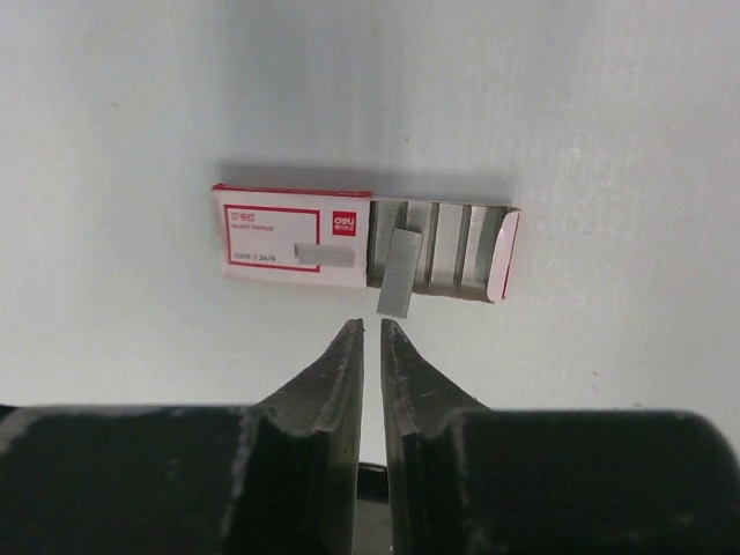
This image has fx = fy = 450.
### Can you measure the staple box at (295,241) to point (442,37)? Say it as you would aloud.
four inches

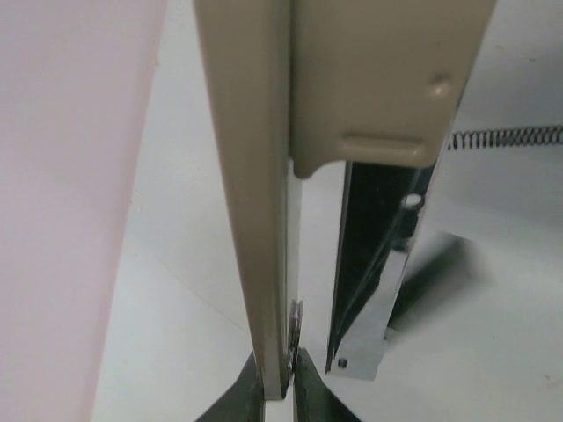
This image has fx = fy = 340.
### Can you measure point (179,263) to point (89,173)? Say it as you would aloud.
seven inches

